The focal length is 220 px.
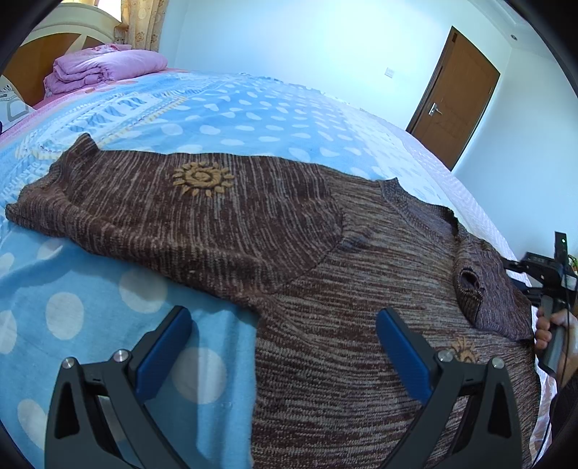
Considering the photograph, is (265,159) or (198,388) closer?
(198,388)

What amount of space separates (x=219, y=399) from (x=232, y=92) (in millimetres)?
602

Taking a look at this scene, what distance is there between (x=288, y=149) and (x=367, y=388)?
0.268 m

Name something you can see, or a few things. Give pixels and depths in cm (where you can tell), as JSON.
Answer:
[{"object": "wooden headboard", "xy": [36, 61]}, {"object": "brown sweater", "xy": [325, 289], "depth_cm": 12.8}, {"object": "collar", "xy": [415, 206], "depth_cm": 26.1}, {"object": "blue spotted blanket", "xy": [90, 307]}, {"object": "tan sun motif", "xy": [202, 179], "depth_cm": 17.2}, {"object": "brown door", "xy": [455, 105]}]

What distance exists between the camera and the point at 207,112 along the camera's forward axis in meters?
0.306

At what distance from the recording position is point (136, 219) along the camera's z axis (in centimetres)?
12.5

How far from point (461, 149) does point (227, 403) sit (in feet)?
9.849

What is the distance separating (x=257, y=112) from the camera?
367mm

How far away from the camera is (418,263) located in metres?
0.173

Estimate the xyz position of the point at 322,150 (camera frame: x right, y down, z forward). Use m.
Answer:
(0.056, -0.137, 0.292)

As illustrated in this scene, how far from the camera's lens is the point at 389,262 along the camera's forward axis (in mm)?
162

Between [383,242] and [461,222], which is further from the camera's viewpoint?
[461,222]

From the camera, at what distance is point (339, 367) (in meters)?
0.095

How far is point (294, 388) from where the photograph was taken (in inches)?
3.25

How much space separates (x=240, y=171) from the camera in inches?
7.74

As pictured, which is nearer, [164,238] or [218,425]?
[218,425]

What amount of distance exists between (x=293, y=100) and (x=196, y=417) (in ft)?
2.310

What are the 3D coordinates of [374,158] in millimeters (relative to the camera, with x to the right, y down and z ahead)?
(160, -154, 341)
